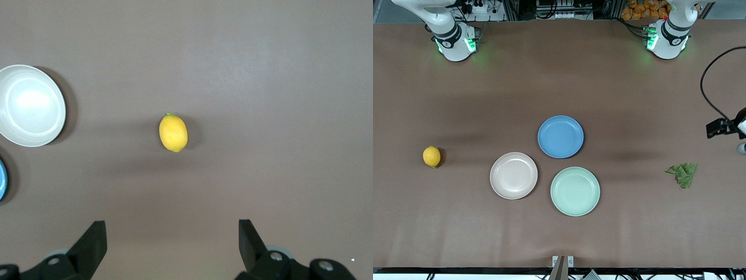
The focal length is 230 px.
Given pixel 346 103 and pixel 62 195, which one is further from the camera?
pixel 62 195

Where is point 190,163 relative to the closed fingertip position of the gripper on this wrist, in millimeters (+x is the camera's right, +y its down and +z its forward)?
(17, -2, 409)

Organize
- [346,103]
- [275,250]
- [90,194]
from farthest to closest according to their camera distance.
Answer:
[90,194] > [346,103] > [275,250]

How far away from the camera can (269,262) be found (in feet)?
0.327

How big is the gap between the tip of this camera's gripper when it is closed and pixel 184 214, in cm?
46.0

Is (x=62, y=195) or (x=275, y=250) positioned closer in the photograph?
(x=275, y=250)

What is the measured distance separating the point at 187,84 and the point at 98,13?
261 millimetres

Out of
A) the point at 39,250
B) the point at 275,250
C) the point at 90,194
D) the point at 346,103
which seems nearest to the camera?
the point at 275,250

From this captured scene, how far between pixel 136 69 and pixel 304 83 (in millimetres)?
393

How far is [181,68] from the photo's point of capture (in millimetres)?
527

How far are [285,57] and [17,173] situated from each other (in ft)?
2.463

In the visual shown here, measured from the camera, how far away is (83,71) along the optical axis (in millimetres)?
543

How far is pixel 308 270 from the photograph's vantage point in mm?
100

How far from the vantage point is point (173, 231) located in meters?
0.615

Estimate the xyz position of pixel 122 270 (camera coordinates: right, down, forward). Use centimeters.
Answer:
(-19.1, 37.6, 65.3)

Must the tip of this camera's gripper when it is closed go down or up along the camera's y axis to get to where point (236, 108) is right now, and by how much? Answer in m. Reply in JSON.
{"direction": "up", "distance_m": 0.137}

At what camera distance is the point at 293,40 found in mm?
497

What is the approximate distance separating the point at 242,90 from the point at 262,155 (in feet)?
0.544

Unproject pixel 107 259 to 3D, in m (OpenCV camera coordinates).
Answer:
(-0.234, 0.345, 0.650)

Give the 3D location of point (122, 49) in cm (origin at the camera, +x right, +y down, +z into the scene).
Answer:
(-15.3, -21.4, 52.7)

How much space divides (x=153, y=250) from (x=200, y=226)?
0.152 metres

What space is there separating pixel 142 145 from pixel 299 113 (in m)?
0.389

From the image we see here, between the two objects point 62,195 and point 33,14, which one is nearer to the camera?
point 33,14

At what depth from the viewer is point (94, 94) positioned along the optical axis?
55.3 cm

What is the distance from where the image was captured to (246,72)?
20.38 inches

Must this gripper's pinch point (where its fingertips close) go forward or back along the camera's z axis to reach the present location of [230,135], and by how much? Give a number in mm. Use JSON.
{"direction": "forward", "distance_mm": 387}

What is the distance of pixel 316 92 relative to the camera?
51.6 cm
